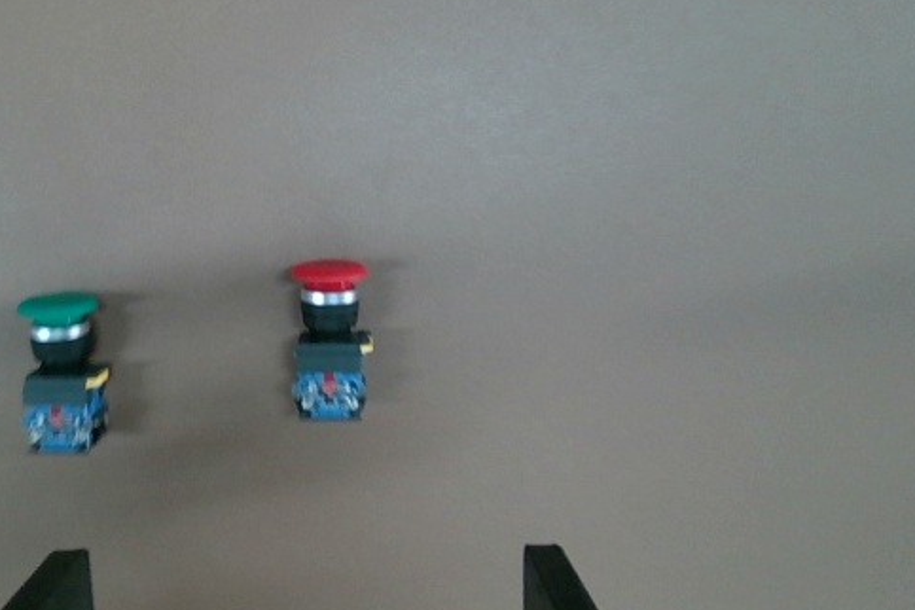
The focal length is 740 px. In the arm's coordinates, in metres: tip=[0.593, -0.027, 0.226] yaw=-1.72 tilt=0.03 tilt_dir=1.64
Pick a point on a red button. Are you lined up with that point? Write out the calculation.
Red button: pixel (328, 275)
Where the gripper would land: (341, 362)
Gap right in the picture ~ -0.006 m
Gap up in the picture ~ 0.044 m
Picture right, in the arm's axes = (cos(yaw), sin(yaw)) = (cos(-1.72), sin(-1.72)) = (-0.149, -0.989)
Picture up, in the arm's axes = (-sin(yaw), cos(yaw)) = (0.989, -0.149)
Move = gap right * picture right + gap up * picture up = -0.006 * (-0.149, -0.989) + 0.044 * (0.989, -0.149) = (0.044, -0.001) m
Goal = tip + move = (0.593, -0.027) + (0.044, -0.001) = (0.637, -0.028) m
Length of the move = sqrt(0.044**2 + (-0.001)**2) = 0.044 m
Lined up (within 0.02 m)? 0.044 >= 0.02, so no
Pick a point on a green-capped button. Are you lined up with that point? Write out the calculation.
Green-capped button: pixel (55, 309)
Where the gripper would land: (341, 362)
Gap right in the picture ~ -0.143 m
Gap up in the picture ~ 0.028 m
Picture right, in the arm's axes = (cos(yaw), sin(yaw)) = (cos(-1.72), sin(-1.72)) = (-0.149, -0.989)
Picture up, in the arm's axes = (-sin(yaw), cos(yaw)) = (0.989, -0.149)
Move = gap right * picture right + gap up * picture up = -0.143 * (-0.149, -0.989) + 0.028 * (0.989, -0.149) = (0.049, 0.137) m
Goal = tip + move = (0.593, -0.027) + (0.049, 0.137) = (0.642, 0.110) m
Length of the move = sqrt(0.049**2 + 0.137**2) = 0.145 m
Lined up (within 0.02 m)? 0.145 >= 0.02, so no
